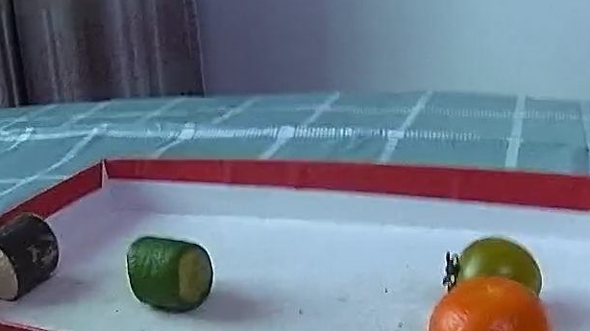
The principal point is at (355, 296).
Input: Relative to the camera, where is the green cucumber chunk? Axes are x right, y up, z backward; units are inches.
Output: (-2.7, -0.1, -11.8)
